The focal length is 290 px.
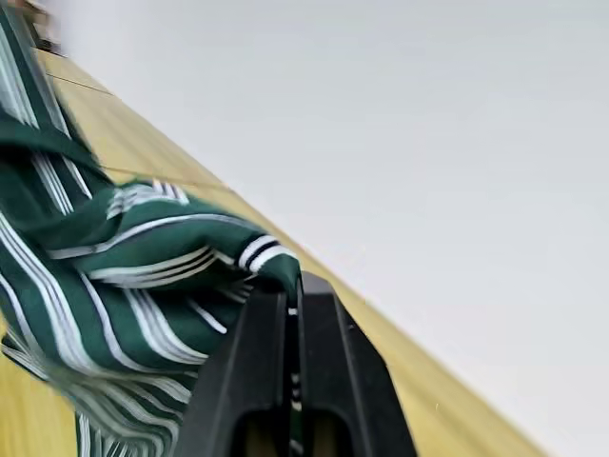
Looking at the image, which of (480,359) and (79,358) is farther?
(480,359)

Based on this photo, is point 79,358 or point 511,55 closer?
point 79,358

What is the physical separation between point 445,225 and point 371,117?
250 millimetres

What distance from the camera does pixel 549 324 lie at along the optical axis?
0.434 m

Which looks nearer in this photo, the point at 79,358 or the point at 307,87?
the point at 79,358

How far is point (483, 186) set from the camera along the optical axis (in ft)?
1.514

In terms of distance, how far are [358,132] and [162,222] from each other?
0.562 meters

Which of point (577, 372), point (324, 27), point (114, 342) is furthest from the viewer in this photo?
point (324, 27)

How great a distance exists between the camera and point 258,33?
67.6 cm

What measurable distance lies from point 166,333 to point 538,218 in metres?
0.518

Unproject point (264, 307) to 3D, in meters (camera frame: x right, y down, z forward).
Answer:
(-0.010, 0.016, 0.073)

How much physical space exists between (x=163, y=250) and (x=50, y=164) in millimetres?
94

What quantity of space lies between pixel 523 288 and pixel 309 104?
535 mm

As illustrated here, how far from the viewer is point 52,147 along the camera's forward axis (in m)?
0.136

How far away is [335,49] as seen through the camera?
0.580 meters

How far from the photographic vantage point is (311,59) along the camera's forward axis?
616mm

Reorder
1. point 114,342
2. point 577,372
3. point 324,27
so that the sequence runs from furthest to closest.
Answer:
point 324,27 → point 577,372 → point 114,342

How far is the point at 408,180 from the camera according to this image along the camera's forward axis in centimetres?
53.4

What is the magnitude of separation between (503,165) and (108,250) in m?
0.522

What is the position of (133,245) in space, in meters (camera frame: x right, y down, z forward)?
(-0.055, 0.000, 0.094)

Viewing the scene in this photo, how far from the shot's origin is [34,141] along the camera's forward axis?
132 millimetres

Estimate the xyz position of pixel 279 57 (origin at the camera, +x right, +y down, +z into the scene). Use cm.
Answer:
(-5.6, -42.8, 65.9)

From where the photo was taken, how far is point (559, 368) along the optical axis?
1.422 feet
